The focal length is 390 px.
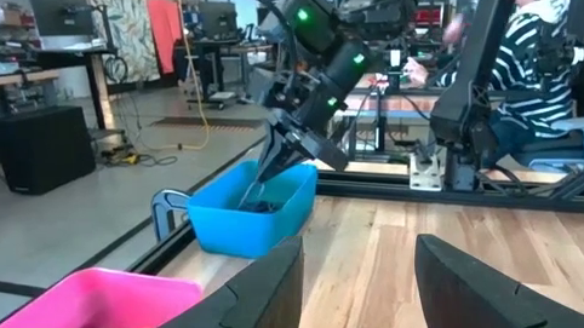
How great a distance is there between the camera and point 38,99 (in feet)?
11.736

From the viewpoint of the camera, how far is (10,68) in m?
3.336

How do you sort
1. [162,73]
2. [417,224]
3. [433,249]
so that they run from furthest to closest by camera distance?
[162,73] > [417,224] > [433,249]

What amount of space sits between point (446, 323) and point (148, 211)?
2.884 metres

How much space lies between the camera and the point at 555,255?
1.456 feet

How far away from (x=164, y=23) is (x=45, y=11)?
88.52 inches

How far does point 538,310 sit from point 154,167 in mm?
3808

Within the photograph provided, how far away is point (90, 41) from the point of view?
13.107 ft

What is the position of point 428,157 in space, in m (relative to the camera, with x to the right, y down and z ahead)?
(0.263, -0.012, 0.737)

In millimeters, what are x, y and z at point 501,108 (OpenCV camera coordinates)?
(839, -225, 1515)

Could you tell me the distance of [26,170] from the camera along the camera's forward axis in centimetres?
306.3

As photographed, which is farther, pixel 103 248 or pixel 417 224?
pixel 103 248

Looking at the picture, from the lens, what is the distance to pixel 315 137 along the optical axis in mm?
435

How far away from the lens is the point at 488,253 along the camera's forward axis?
0.460 meters

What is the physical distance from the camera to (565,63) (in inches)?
52.80

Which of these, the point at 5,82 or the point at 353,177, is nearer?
the point at 353,177

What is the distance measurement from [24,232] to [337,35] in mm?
2733
